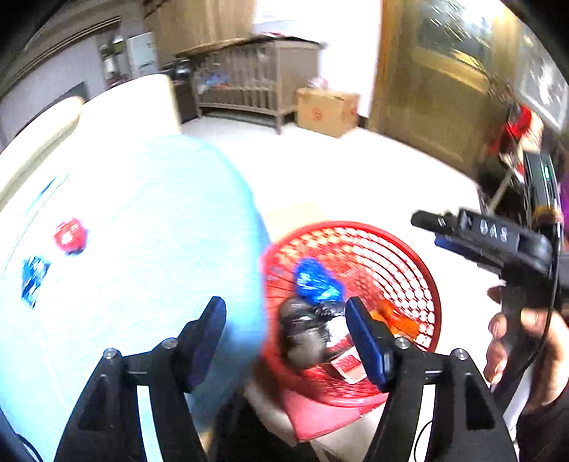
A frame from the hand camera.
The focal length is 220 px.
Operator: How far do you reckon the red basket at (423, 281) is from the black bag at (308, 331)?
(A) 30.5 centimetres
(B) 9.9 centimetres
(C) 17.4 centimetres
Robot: (C)
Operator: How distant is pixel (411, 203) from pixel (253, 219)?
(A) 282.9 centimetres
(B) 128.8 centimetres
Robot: (B)
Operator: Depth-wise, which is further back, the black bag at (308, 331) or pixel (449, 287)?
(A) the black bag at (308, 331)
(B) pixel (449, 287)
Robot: (B)
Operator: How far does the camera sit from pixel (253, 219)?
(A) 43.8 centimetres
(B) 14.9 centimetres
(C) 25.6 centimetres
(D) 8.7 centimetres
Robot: (C)
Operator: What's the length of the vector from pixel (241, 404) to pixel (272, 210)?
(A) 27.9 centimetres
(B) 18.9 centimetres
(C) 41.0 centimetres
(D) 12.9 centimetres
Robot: (C)
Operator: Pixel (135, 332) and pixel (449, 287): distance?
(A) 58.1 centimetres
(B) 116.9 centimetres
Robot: (B)
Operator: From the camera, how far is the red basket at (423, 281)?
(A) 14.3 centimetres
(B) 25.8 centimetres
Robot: (B)
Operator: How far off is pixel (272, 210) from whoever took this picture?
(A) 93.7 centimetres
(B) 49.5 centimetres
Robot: (B)
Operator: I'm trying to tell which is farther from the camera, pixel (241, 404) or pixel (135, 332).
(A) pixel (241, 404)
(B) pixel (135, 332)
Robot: (B)
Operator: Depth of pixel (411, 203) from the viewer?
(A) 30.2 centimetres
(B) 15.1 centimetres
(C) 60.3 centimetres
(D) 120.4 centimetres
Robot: (D)
